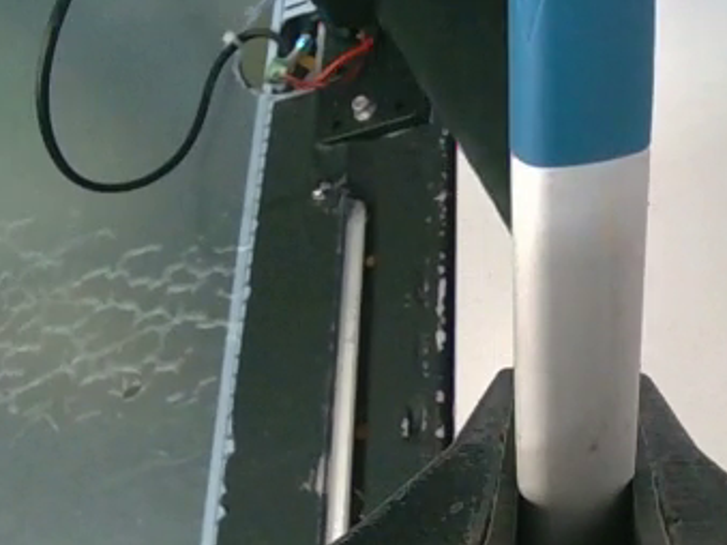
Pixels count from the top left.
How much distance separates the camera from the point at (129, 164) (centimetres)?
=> Around 63.7 cm
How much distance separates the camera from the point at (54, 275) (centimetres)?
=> Around 62.2 cm
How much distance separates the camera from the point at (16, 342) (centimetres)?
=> Around 61.2 cm
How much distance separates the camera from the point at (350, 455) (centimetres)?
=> Around 45.0 cm
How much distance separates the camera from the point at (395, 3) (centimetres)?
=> Around 15.0 cm
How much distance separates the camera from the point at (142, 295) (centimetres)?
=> Around 57.3 cm
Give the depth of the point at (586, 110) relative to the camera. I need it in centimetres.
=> Around 7.7 cm
